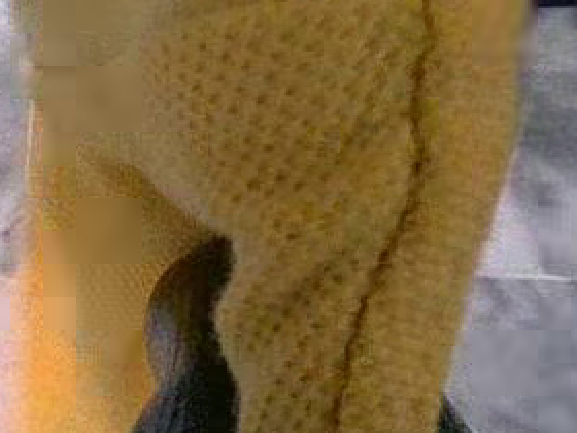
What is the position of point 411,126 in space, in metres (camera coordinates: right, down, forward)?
(0.008, -0.006, 0.058)

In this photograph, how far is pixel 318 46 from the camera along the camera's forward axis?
0.058 m

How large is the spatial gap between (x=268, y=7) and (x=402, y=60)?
0.033 ft

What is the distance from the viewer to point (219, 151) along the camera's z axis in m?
0.061

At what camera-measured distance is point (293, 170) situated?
59 millimetres

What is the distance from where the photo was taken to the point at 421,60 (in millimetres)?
58

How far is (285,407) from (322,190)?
0.050ft

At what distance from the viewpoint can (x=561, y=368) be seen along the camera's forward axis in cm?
79.2

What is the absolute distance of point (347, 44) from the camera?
5.8cm

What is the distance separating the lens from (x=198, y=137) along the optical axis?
0.204 ft

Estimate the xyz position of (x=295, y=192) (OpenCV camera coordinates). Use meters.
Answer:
(0.000, -0.002, 0.058)

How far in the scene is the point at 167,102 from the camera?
2.52 inches

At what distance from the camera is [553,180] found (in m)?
0.905

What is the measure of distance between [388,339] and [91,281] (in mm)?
73

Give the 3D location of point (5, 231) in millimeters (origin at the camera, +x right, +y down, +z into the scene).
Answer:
(-283, 15, 810)
